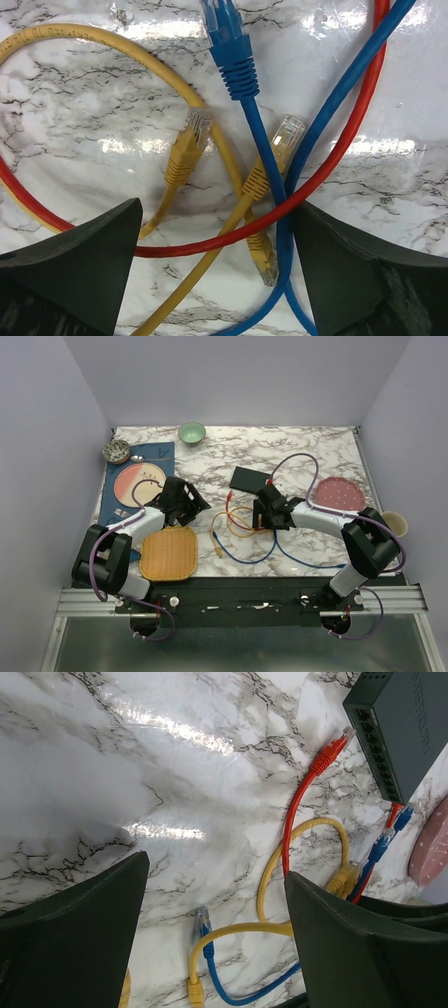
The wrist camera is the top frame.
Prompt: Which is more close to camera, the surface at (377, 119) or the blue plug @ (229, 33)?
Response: the blue plug @ (229, 33)

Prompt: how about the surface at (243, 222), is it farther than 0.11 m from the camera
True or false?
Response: true

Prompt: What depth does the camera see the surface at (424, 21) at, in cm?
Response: about 11.0 cm

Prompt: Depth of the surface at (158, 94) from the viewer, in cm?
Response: about 13.7 cm

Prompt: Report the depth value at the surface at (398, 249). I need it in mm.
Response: about 78 mm

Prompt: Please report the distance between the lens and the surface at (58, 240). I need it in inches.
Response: about 3.5 in

